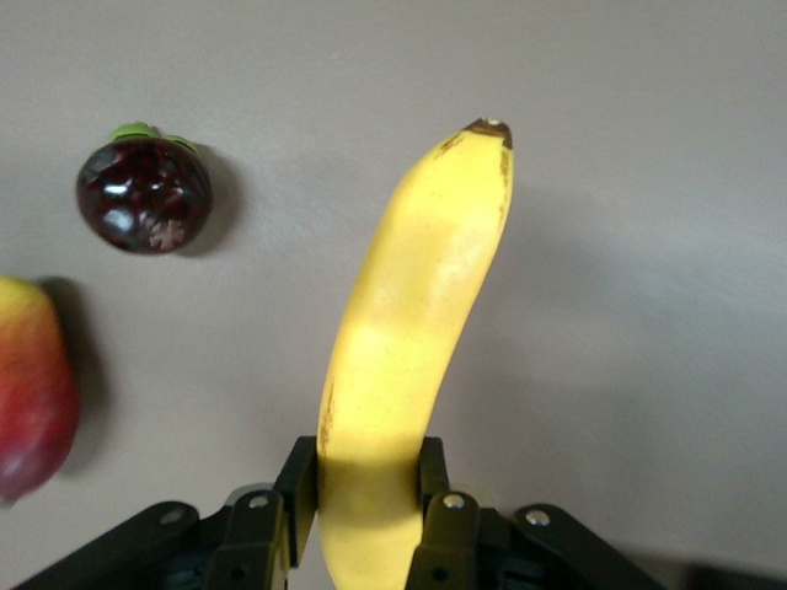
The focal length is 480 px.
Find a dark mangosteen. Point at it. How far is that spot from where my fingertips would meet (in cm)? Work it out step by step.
Where the fingertips would meet: pixel (367, 480), depth ≈ 16.4 cm
Dark mangosteen: pixel (145, 194), depth ≈ 22.2 cm
Forward = object depth - fingertip depth = 22.2 - 16.4 = 5.8 cm
Right of the fingertips ≈ -10.8 cm
Down from the fingertips ≈ -11.2 cm
Total distance = √(forward² + right² + down²) = √(5.8² + (-10.8)² + (-11.2)²) = 16.6 cm
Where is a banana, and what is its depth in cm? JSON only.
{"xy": [413, 333], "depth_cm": 12.5}
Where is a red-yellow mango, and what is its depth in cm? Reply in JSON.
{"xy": [31, 387], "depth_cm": 24.4}
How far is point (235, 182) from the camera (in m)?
0.27
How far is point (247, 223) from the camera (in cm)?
27.0
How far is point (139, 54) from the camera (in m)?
0.26
